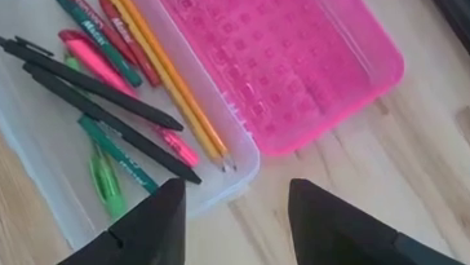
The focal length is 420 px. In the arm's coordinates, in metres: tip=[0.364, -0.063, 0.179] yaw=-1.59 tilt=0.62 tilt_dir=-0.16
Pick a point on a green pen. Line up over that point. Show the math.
Green pen: at (72, 9)
Spot straight below the gripper: (185, 219)
Gap right in the image ≈ -0.087 m
Gap up in the image ≈ 0.150 m
Image right, in the arm's axes = (cos(yaw), sin(yaw)) = (cos(-1.59), sin(-1.59)) = (-0.019, -1.000)
Image up, in the arm's axes = (-sin(yaw), cos(yaw)) = (1.000, -0.019)
Move = gap right * image right + gap up * image up = -0.087 * (-0.019, -1.000) + 0.150 * (1.000, -0.019) = (0.152, 0.084) m
New position = tip + move = (0.364, -0.063) + (0.152, 0.084) = (0.516, 0.021) m
Length of the move = sqrt(0.152^2 + 0.084^2) = 0.174 m
Lined up to begin with (within 0.02 m)? 0.174 >= 0.02, so no
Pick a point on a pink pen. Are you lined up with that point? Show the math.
Pink pen: at (81, 48)
Spot straight below the gripper: (185, 219)
Gap right in the image ≈ -0.077 m
Gap up in the image ≈ 0.119 m
Image right, in the arm's axes = (cos(yaw), sin(yaw)) = (cos(-1.59), sin(-1.59)) = (-0.019, -1.000)
Image up, in the arm's axes = (-sin(yaw), cos(yaw)) = (1.000, -0.019)
Move = gap right * image right + gap up * image up = -0.077 * (-0.019, -1.000) + 0.119 * (1.000, -0.019) = (0.120, 0.075) m
New position = tip + move = (0.364, -0.063) + (0.120, 0.075) = (0.484, 0.012) m
Length of the move = sqrt(0.120^2 + 0.075^2) = 0.142 m
Lined up (within 0.02 m)? 0.142 >= 0.02, so no
